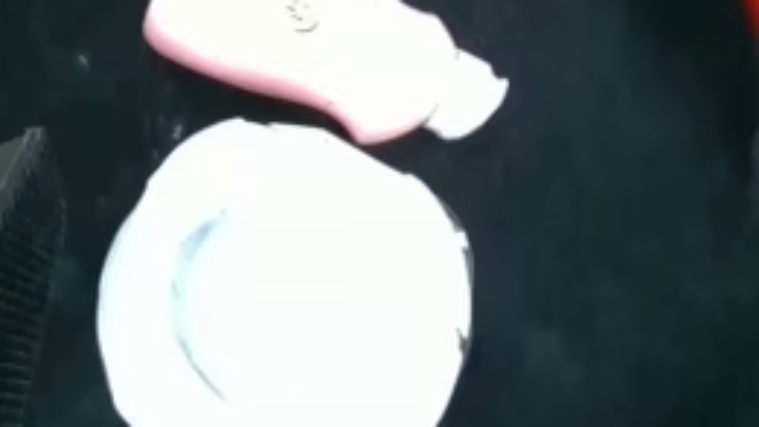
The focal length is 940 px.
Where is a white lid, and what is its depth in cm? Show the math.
Position in the image: (475, 91)
Endpoints: (449, 137), (485, 64)
Span in pixels = √((485 - 449)² + (137 - 64)²) = 81 px
True span ≈ 2.8 cm
Distance = focal length · true span / span in pixels = 940 · 2.8 / 81 = 32.5 cm
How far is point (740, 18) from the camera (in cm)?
38.7
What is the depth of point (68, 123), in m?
0.281
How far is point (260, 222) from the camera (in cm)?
25.1
